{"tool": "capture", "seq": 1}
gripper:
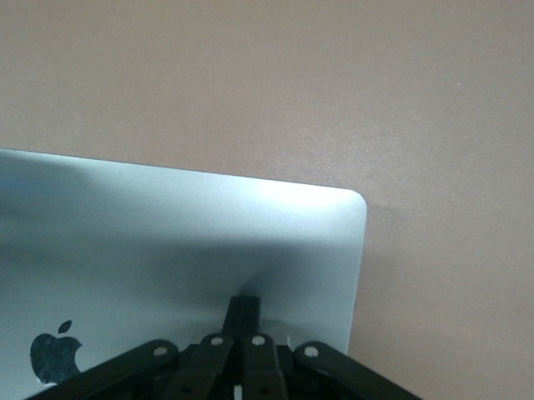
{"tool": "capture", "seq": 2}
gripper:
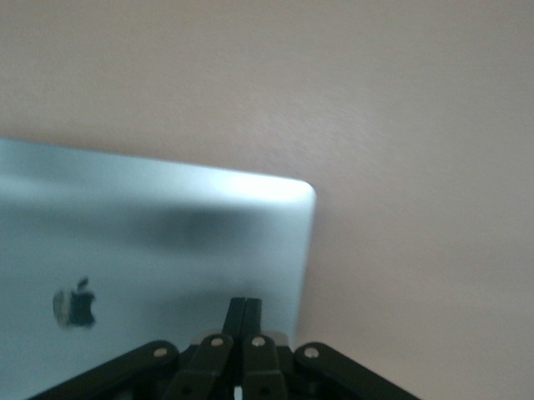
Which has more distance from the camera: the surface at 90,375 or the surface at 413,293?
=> the surface at 413,293
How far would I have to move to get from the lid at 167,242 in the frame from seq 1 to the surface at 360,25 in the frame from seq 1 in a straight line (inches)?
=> around 6.8 inches
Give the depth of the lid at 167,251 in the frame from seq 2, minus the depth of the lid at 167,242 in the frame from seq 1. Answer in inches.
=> 1.4 inches
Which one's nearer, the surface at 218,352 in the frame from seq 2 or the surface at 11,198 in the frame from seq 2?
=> the surface at 218,352 in the frame from seq 2
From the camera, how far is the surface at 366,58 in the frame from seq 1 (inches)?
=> around 7.5 inches
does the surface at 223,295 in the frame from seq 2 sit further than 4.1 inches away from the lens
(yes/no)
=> yes
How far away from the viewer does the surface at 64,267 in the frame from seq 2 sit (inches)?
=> around 8.6 inches
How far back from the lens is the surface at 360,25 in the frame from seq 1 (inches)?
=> around 7.6 inches
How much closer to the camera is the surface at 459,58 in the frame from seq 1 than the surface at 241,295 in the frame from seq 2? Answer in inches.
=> 1.4 inches
